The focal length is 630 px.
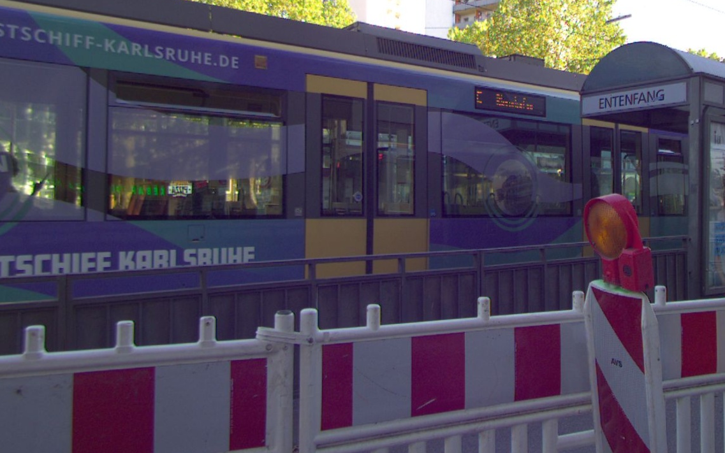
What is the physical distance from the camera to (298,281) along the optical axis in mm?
6602

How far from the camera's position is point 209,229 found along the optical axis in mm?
6117

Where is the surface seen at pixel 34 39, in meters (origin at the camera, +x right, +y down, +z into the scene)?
(-2.66, -1.48, 5.37)

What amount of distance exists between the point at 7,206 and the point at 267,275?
2.23 m

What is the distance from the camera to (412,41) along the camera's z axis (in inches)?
292

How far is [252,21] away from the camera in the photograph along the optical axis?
6.43m

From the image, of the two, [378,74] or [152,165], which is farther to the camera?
[378,74]

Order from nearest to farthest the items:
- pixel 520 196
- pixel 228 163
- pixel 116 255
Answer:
pixel 116 255
pixel 228 163
pixel 520 196

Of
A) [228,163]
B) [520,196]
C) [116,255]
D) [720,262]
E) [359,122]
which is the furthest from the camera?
[359,122]

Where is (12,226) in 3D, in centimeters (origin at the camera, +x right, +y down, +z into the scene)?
(-276, -2, 534)

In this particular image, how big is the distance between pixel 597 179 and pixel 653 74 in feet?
7.57

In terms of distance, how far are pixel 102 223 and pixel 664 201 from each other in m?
8.17

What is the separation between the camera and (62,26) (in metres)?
5.46

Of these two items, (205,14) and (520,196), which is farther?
(520,196)

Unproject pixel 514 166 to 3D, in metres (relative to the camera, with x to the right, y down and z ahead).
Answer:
(1.98, -0.75, 7.97)

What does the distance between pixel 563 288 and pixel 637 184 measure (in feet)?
15.3

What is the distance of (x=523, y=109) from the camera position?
807 cm

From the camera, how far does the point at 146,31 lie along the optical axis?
5786 mm

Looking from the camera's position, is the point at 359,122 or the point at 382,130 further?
the point at 359,122

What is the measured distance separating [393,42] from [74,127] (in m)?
3.54

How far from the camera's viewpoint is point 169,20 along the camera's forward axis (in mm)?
6083

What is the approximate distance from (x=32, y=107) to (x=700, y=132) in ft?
20.8

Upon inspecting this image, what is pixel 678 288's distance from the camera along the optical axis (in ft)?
20.5
